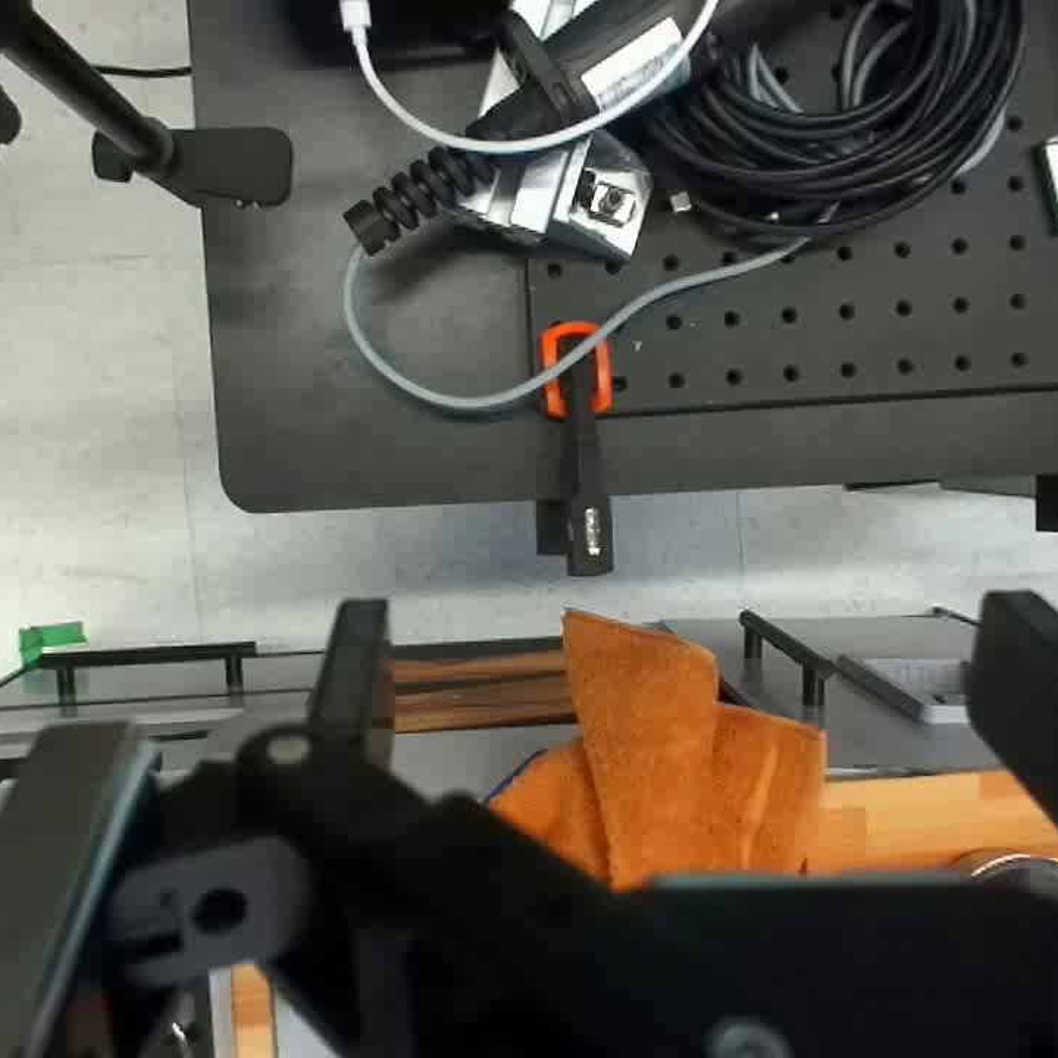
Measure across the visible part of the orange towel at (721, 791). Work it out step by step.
Actual size ≈ 16.3 cm
Endpoints: (579, 734), (822, 831)
Size in the image = √((822 - 579)² + (831 - 734)²) = 262 px
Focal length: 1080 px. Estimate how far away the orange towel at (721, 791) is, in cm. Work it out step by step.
Depth = focal length · actual size / size in the image = 1080 · 16.3 / 262 = 67.2 cm
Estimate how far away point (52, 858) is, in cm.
9.6
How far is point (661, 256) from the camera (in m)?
0.547
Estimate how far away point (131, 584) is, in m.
1.224
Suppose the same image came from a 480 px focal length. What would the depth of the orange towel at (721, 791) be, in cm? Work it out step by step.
Depth = focal length · actual size / size in the image = 480 · 16.3 / 262 = 29.9 cm
